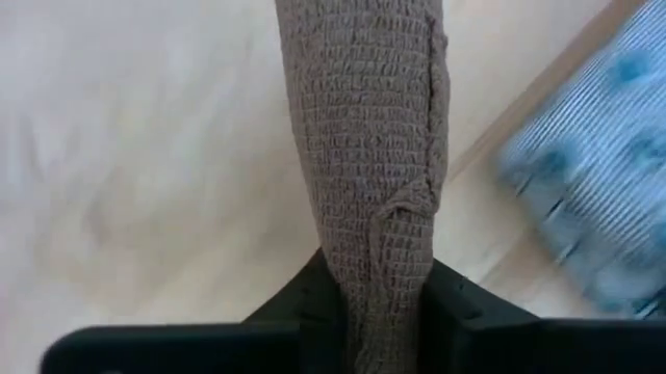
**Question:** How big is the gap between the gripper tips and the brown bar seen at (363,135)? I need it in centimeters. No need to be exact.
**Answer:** 5cm in a straight line.

